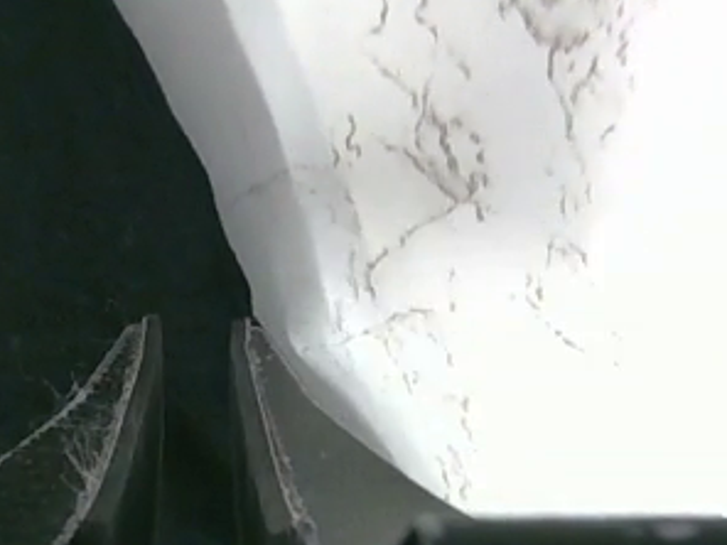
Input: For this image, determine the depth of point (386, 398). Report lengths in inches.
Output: 7.3 in
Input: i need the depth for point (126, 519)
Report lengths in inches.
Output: 3.4 in
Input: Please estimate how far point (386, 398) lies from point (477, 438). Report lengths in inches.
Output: 0.7 in
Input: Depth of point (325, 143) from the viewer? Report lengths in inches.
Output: 6.9 in
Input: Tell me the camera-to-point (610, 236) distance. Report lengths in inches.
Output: 6.7 in
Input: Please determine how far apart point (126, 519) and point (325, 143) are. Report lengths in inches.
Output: 4.0 in
